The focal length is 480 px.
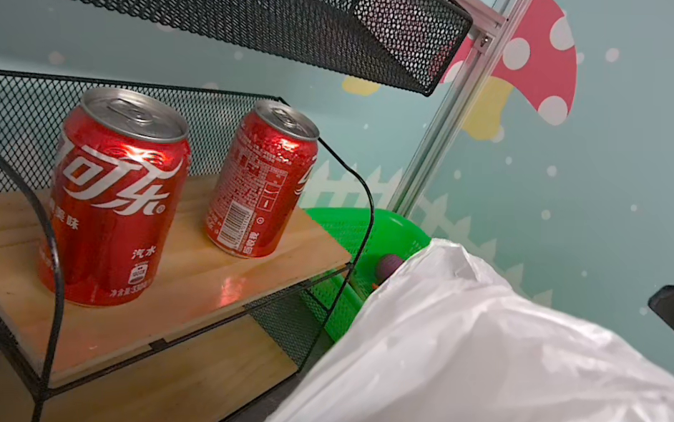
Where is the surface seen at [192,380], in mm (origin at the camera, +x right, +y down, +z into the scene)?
(-138, 158, 501)

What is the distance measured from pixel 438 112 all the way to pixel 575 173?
25.1 cm

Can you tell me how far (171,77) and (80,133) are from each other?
0.259 metres

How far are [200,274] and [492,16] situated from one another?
1.885 ft

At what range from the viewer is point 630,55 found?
0.623 meters

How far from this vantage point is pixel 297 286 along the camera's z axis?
0.446m

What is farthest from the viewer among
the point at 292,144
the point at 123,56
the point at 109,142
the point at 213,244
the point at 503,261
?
the point at 503,261

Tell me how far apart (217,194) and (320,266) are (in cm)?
11.9

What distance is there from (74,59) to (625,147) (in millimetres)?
656

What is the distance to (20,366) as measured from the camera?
283 millimetres

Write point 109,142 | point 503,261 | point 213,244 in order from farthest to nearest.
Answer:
point 503,261
point 213,244
point 109,142

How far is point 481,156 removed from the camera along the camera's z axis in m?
0.790

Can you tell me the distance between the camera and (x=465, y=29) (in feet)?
1.448

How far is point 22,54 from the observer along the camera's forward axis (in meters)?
0.434

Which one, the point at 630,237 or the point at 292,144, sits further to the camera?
the point at 630,237

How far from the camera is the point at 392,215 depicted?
0.815m

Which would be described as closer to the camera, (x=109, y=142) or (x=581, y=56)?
(x=109, y=142)

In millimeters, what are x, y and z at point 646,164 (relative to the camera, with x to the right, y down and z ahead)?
(432, -61, 609)

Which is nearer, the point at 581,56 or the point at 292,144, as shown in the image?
the point at 292,144

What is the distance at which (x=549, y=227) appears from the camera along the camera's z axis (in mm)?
709

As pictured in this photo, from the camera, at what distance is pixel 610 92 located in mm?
641

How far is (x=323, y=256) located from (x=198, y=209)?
0.122 m

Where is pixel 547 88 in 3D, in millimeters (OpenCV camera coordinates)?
(331, -178, 708)
